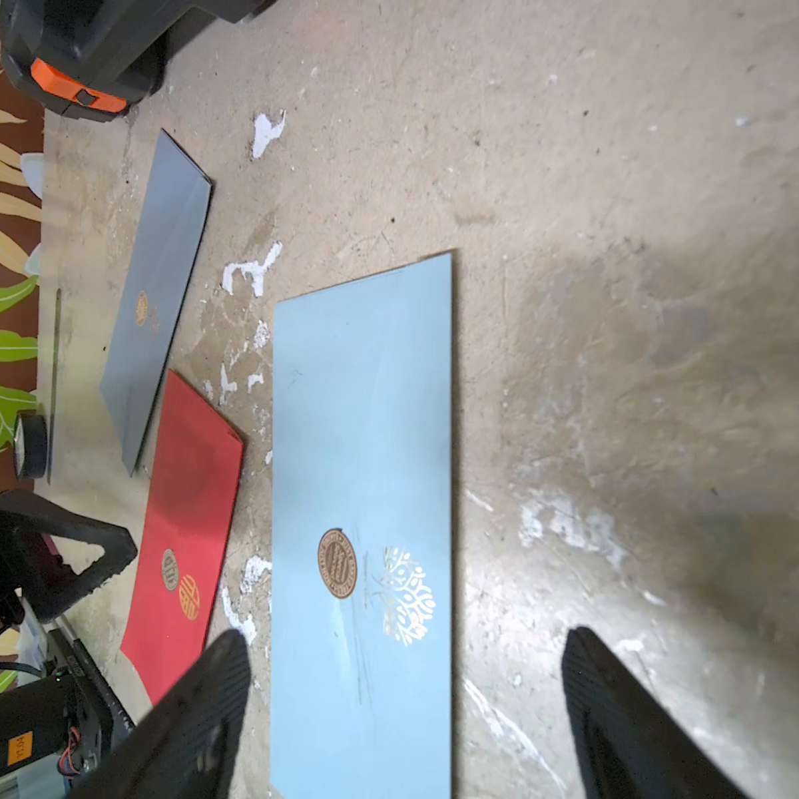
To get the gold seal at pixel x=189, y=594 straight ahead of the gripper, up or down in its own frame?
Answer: Down.
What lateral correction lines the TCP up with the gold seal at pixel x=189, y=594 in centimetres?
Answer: Left by 13.5 cm.
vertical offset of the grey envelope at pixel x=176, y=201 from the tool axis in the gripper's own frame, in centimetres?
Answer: Up by 6.4 cm.
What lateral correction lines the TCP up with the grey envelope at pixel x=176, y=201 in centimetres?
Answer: Left by 15.5 cm.
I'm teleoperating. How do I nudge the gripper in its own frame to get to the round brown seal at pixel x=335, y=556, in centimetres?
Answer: Left by 2.9 cm, down by 5.4 cm, forward by 8.1 cm.
